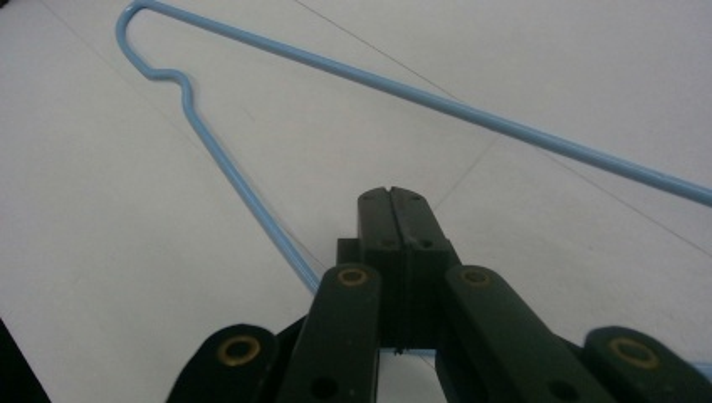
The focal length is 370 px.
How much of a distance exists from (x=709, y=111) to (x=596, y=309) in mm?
94

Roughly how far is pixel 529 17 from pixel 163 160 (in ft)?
0.604

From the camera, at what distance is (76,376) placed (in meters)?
0.142

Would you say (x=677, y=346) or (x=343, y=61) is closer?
(x=677, y=346)

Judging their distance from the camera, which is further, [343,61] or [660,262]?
[343,61]

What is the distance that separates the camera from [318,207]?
0.499 ft

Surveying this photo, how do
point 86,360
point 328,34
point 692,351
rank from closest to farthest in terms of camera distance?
point 692,351 → point 86,360 → point 328,34

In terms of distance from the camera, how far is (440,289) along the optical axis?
0.072m

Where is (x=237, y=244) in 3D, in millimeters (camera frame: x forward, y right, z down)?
(152, -49, 18)

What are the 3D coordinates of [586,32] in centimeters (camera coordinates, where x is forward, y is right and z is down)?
(16.3, 10.4, -7.6)

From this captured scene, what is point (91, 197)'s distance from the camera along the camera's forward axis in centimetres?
16.9

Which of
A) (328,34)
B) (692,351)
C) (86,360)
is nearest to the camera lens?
(692,351)

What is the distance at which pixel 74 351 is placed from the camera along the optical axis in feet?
0.476

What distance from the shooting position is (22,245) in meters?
0.166

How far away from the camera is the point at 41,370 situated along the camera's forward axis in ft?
0.474

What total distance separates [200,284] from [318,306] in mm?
104

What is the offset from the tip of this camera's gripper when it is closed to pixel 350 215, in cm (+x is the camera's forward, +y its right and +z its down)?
(3.7, -1.1, -0.1)

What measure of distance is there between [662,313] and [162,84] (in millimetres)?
234

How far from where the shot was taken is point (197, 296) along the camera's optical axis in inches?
5.75

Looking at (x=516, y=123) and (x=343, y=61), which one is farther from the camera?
(x=343, y=61)

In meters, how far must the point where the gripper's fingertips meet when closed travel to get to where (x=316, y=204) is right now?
0.048

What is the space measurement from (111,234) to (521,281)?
0.172 m

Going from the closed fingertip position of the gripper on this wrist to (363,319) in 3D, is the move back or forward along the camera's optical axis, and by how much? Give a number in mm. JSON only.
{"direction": "back", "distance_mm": 54}

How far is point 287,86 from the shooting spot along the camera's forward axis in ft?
0.573

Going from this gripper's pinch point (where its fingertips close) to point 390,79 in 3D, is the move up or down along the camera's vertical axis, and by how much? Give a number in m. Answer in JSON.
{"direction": "up", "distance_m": 0.063}

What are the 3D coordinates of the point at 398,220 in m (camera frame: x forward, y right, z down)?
(0.085, 0.010, 0.005)

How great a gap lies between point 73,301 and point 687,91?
0.881ft
